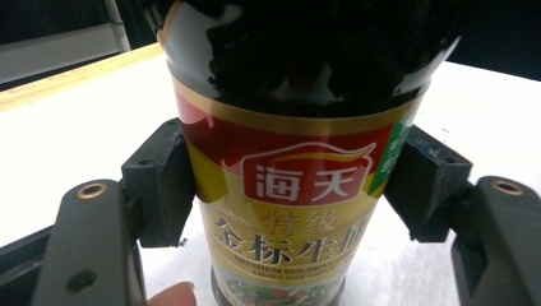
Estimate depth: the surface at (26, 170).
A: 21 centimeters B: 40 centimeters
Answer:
A
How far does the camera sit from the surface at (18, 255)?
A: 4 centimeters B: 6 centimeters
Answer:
B
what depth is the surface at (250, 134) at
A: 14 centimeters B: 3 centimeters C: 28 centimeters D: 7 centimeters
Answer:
D
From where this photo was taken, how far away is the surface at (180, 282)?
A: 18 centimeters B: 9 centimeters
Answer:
A
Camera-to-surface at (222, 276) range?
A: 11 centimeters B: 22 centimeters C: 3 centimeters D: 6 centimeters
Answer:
A
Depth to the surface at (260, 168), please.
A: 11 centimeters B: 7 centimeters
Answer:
B
